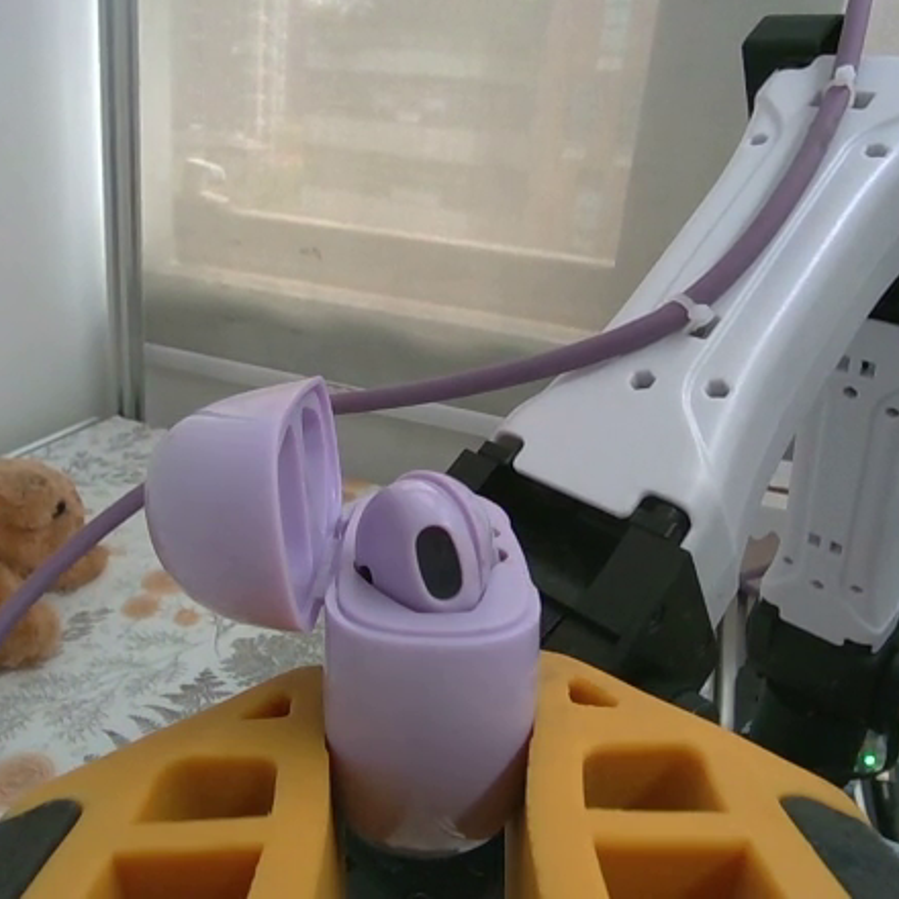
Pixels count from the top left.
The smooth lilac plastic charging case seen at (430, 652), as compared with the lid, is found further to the right in the image.
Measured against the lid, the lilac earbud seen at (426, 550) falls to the right in the image.
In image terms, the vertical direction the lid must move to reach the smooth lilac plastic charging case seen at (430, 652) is down.
